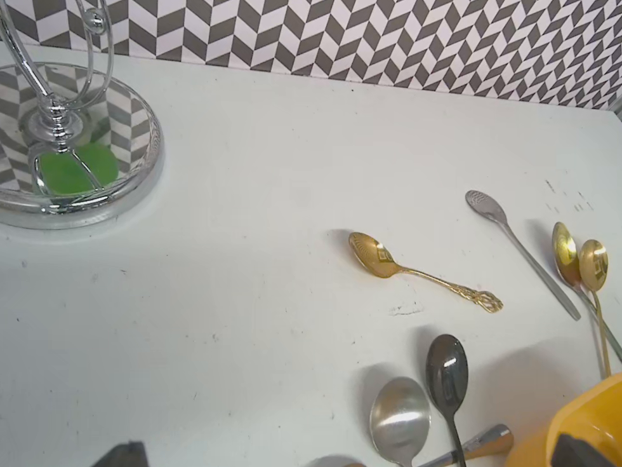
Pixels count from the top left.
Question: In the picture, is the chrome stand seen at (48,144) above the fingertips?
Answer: Yes.

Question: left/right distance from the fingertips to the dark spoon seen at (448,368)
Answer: Something like 9.1cm right.

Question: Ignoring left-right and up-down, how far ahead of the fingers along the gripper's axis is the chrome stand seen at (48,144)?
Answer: Something like 25.3cm.

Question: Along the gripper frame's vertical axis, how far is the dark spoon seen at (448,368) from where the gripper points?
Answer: Go 16.4cm down.

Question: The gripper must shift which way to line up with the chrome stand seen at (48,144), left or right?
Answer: I'd say left.

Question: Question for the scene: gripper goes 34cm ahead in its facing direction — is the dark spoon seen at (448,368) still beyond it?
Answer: no

